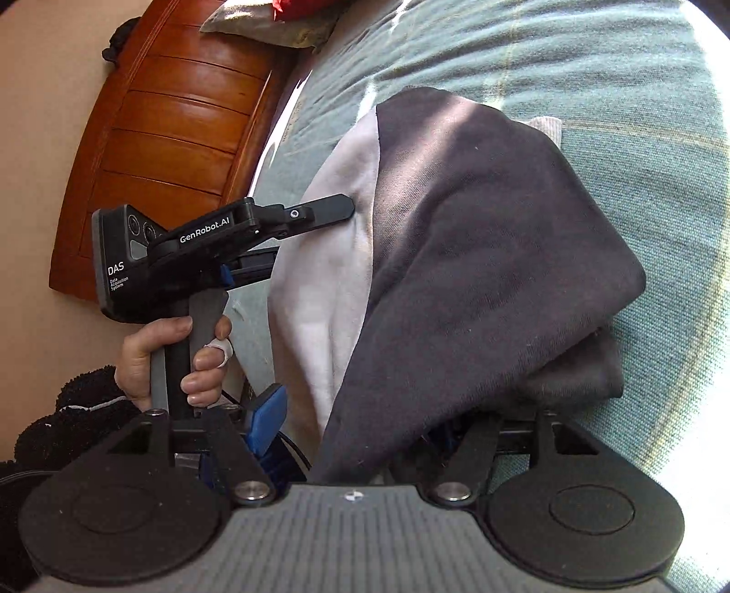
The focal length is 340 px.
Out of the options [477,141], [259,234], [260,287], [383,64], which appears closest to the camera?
[477,141]

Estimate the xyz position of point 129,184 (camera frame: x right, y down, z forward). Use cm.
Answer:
(-61.8, -36.1, 74.8)

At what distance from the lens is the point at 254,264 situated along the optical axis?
28.1cm

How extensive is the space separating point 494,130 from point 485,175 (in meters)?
0.033

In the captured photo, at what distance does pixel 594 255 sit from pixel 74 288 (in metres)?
1.115

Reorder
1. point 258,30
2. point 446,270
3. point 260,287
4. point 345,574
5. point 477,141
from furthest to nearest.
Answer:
point 258,30, point 260,287, point 477,141, point 446,270, point 345,574

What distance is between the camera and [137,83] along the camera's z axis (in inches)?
26.13

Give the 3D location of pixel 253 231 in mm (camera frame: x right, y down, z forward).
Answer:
(-58, -49, 190)

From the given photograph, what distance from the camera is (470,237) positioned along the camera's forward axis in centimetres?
12.0

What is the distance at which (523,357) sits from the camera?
0.298 feet

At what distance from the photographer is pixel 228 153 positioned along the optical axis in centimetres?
84.3

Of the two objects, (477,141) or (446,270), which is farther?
(477,141)

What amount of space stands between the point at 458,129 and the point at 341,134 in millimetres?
262

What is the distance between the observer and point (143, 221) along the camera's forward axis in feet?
0.765

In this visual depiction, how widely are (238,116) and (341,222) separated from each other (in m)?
0.849

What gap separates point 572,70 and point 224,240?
0.788 feet

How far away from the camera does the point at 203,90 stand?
0.752 metres

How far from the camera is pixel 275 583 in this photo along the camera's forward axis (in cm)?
3.6

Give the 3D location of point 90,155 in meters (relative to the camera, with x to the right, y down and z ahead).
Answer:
(-0.743, -0.451, 0.674)

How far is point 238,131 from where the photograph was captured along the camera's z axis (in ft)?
2.737

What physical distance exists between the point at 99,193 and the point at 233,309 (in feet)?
1.869

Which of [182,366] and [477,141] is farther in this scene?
[182,366]

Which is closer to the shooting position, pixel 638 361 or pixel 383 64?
pixel 638 361
